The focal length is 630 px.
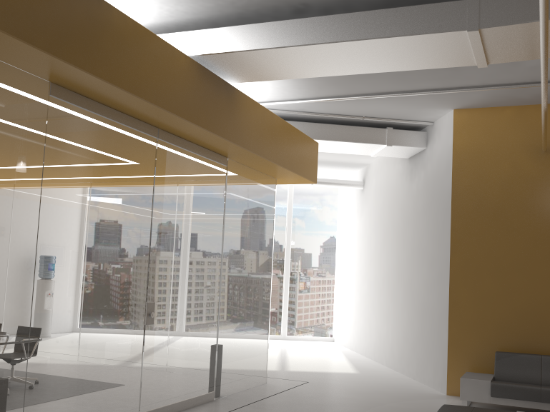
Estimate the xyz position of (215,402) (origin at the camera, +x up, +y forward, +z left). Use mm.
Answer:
(-2580, 8243, 778)

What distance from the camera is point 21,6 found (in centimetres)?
467

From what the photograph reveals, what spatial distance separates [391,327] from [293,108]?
16.3 feet

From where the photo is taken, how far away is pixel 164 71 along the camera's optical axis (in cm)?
643

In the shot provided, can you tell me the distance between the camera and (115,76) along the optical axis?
18.7ft

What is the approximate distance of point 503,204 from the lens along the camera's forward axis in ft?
31.9

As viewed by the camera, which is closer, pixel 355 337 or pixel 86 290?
pixel 86 290

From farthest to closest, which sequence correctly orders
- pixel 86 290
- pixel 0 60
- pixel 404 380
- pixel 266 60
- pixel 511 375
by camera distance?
pixel 404 380 > pixel 511 375 > pixel 266 60 > pixel 86 290 > pixel 0 60

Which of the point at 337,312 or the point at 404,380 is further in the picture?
the point at 337,312

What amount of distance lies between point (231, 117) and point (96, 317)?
2955 mm

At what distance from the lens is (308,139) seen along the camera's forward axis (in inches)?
405

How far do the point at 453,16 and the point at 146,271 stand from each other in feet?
13.4

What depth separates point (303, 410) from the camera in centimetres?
802

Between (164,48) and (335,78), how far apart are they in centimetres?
320

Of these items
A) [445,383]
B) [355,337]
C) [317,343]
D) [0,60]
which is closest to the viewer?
[0,60]

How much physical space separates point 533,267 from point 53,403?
7013 millimetres

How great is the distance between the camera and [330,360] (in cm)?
1326

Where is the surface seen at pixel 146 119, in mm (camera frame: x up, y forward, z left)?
(926, 6832, 1380)

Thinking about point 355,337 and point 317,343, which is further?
point 317,343

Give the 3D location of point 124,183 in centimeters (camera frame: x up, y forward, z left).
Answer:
(24, 663, 157)

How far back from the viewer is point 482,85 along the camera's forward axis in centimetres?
895

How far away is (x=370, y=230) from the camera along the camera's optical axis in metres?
14.6

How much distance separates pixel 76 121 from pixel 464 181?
632cm
